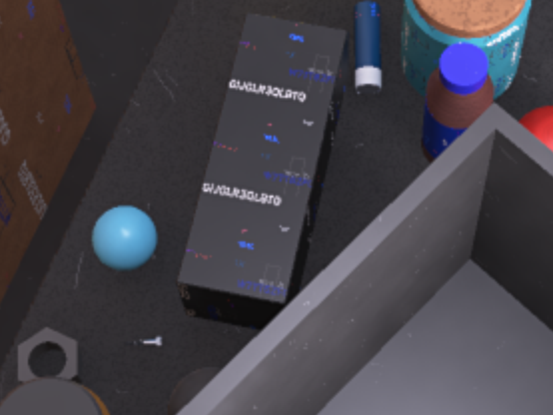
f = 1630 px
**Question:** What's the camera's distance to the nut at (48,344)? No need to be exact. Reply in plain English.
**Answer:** The nut at (48,344) sits 1071 millimeters from the camera.

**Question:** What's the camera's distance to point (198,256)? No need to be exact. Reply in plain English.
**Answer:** Point (198,256) sits 1028 millimeters from the camera.

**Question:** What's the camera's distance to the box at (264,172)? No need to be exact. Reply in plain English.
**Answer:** The box at (264,172) sits 1047 millimeters from the camera.

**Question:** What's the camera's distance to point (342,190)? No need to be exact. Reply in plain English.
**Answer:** Point (342,190) sits 1116 millimeters from the camera.

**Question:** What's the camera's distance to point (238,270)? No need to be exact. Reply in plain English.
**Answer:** Point (238,270) sits 1024 millimeters from the camera.

